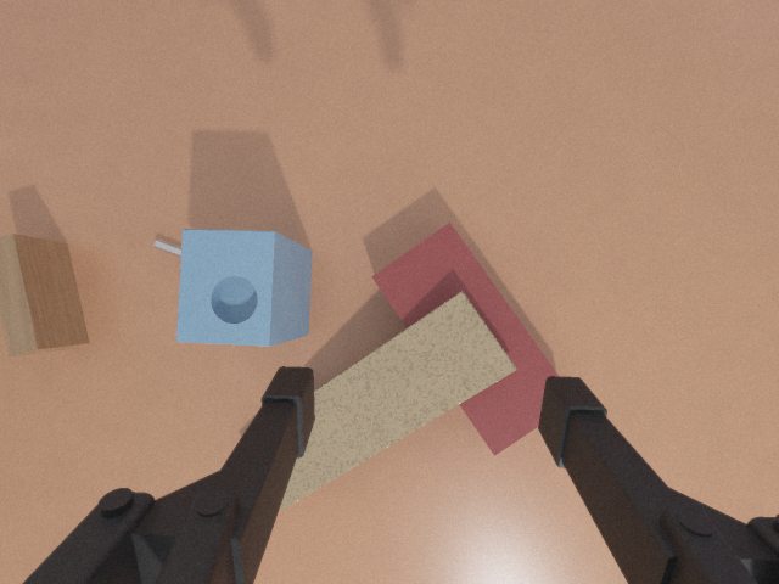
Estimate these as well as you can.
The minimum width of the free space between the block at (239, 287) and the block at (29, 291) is 114 millimetres.
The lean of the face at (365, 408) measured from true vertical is 78°.
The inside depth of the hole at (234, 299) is 10 millimetres.
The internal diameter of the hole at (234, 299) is 25 millimetres.
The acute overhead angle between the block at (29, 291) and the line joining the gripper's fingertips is 74°.
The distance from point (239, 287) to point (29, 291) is 156 millimetres.
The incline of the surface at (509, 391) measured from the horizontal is 0°.
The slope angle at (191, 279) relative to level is 0°.
